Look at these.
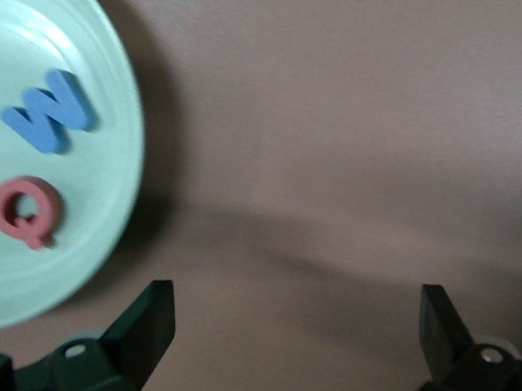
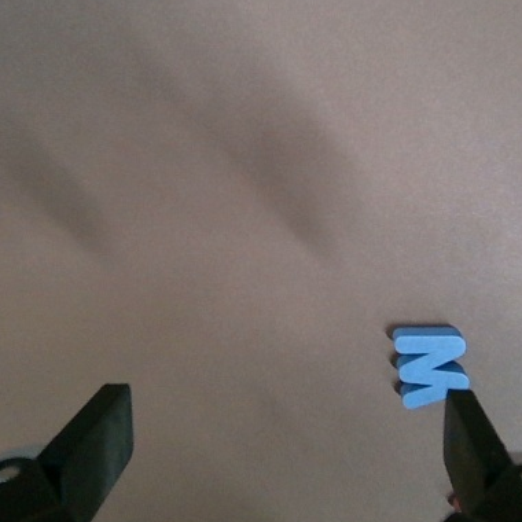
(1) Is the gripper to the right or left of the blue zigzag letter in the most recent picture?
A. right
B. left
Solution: B.
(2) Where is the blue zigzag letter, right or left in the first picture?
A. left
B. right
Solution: A.
